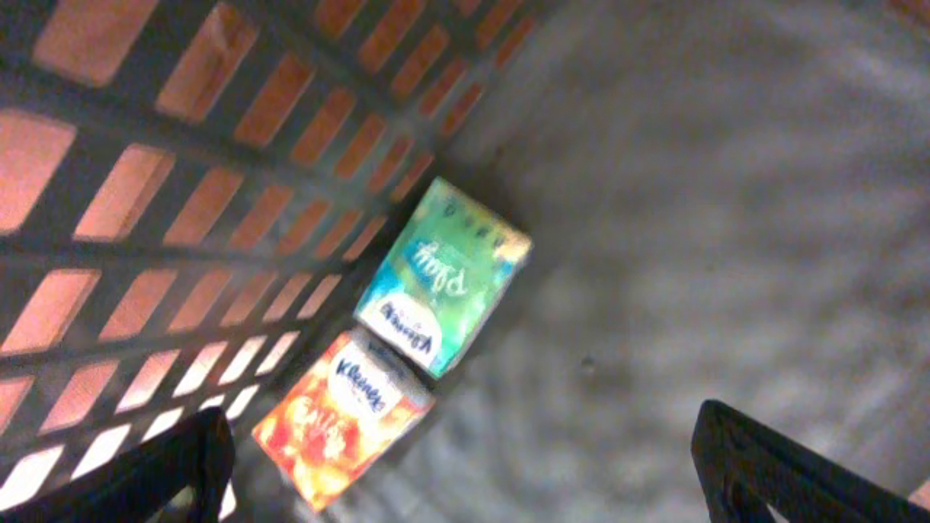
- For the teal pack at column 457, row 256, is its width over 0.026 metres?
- yes
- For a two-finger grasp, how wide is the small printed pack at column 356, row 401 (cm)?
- Just about 5.0 centimetres.
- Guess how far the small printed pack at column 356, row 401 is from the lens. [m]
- Depth: 0.217 metres.
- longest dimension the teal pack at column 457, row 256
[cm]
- My estimate is 7.4 centimetres.
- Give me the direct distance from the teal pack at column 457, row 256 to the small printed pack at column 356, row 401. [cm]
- About 8.2 centimetres apart.
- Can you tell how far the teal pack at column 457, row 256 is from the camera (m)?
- About 0.202 metres.
